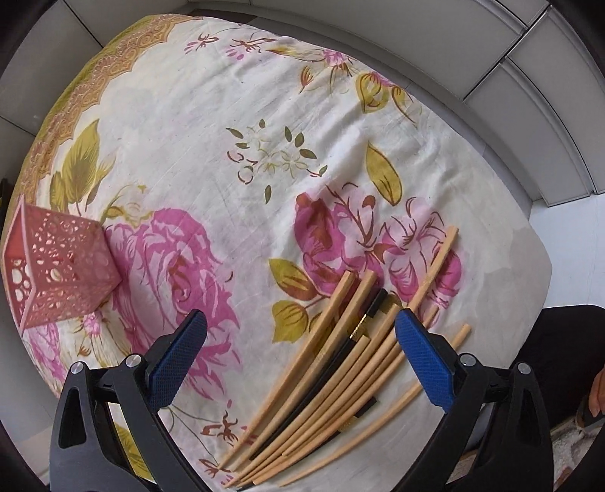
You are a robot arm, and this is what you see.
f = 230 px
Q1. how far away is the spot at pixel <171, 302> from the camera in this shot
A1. Its depth is about 160 mm.

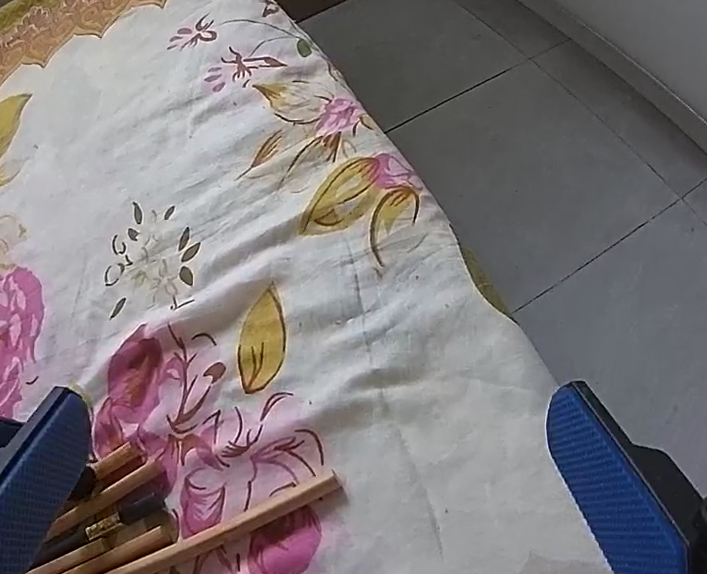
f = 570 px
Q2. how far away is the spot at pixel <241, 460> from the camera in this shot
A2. Its depth is about 230 mm.

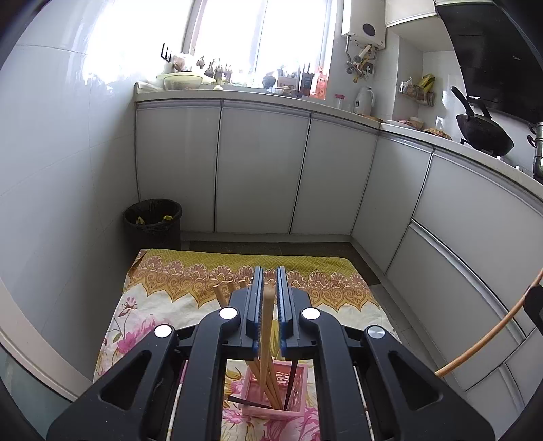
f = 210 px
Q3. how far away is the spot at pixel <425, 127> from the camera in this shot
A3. Its depth is about 1082 mm.

